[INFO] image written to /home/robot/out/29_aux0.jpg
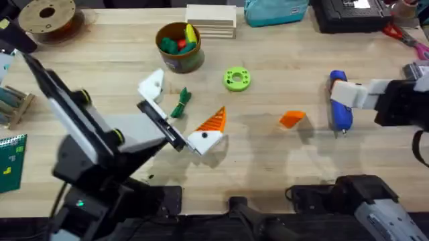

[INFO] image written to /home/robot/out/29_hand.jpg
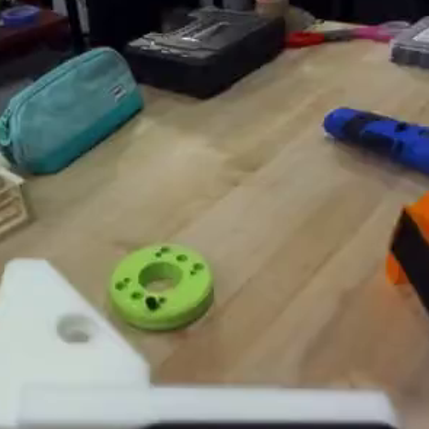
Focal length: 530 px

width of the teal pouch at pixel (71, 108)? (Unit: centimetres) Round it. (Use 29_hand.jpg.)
11 centimeters

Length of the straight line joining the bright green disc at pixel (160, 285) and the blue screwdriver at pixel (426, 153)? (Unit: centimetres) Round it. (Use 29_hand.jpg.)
31 centimeters

